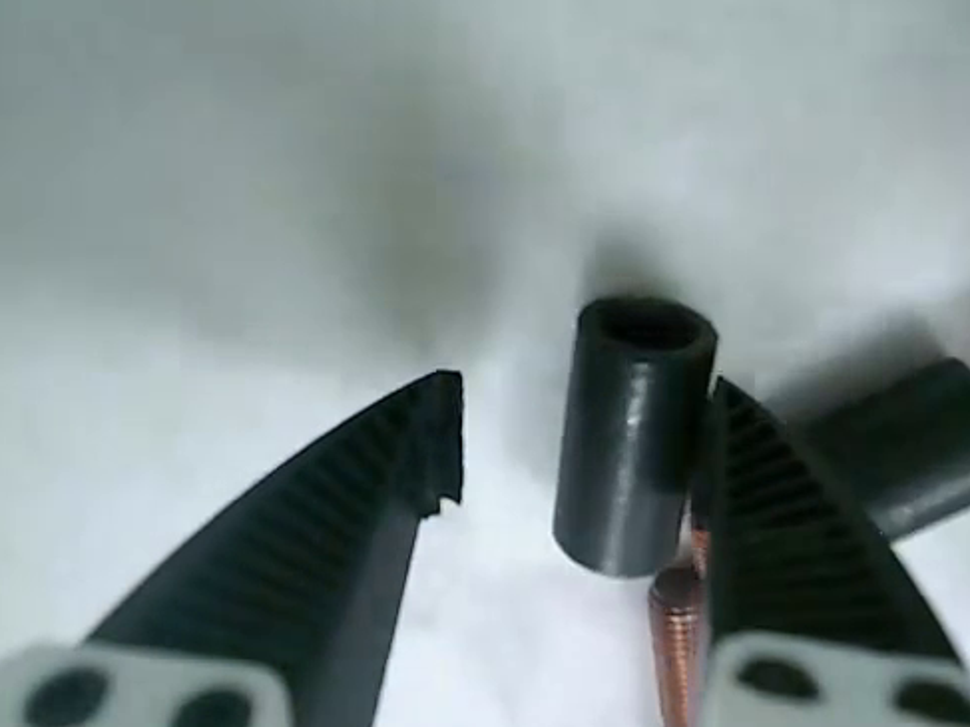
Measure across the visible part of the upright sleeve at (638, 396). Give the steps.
Physical size ~ 3.8 cm
Opposite edges: (613, 577), (652, 297)
Size in the image = sqrt((652 - 613)**2 + (577 - 297)**2) = 283 px
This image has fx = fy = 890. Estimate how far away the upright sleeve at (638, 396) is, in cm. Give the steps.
Distance from the camera = focal length * physical size / size in the image = 890 * 3.8 / 283 = 12.0 cm
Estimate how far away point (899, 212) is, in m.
0.117
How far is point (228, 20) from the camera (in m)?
0.107
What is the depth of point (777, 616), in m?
0.083
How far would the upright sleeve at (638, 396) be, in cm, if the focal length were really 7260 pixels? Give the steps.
Distance from the camera = focal length * physical size / size in the image = 7260 * 3.8 / 283 = 97.5 cm
